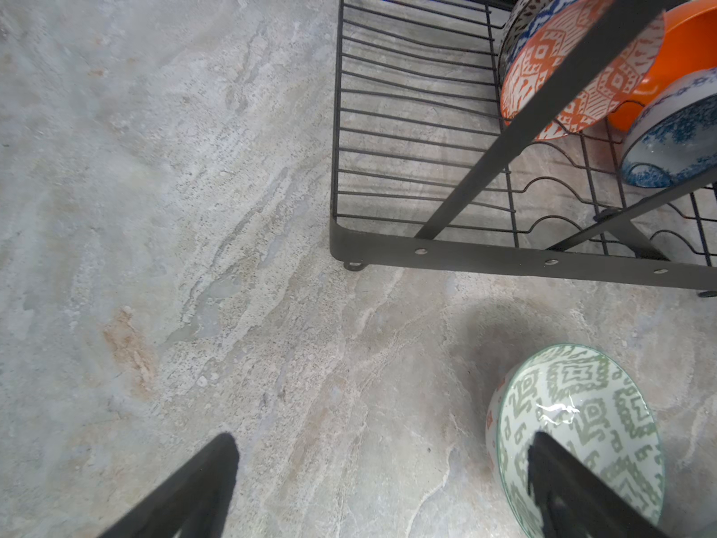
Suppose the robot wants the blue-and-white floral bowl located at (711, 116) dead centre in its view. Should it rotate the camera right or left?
right

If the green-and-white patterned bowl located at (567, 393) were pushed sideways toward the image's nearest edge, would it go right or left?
right

